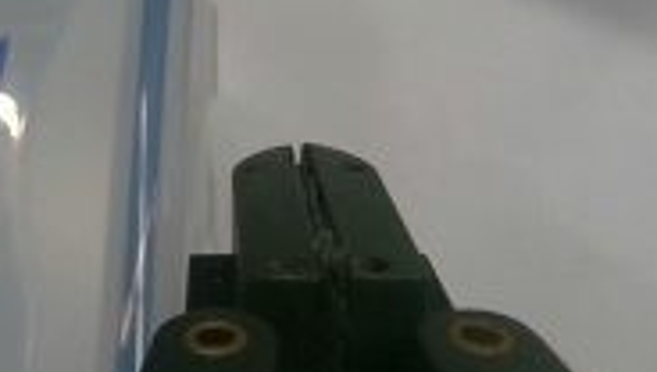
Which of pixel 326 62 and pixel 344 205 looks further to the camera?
pixel 326 62

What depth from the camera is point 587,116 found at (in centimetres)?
17.1

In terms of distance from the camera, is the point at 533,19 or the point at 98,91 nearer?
the point at 98,91

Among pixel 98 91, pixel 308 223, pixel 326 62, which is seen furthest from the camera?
pixel 326 62

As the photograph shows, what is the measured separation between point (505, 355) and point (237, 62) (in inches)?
4.76

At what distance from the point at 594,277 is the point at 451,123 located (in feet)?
0.137

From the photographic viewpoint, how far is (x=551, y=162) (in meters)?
0.166

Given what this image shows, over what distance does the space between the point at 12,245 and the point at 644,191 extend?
12.2 cm

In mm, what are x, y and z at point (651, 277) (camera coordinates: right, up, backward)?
(60, -17, -156)

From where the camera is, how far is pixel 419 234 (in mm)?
160

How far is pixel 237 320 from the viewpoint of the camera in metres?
0.073

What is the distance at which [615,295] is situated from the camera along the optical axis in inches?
6.08

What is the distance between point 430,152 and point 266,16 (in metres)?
0.051

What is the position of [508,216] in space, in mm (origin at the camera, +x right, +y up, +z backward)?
(35, -6, -161)

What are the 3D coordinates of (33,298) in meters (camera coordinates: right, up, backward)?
(-0.047, -0.018, -0.121)

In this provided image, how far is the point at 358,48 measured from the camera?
0.587ft

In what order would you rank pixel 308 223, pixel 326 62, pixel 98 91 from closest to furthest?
pixel 308 223, pixel 98 91, pixel 326 62

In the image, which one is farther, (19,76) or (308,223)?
(19,76)

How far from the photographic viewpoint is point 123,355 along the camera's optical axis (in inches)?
4.62

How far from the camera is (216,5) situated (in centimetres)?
18.5

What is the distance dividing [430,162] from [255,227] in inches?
3.37

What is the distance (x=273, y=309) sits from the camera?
78 mm
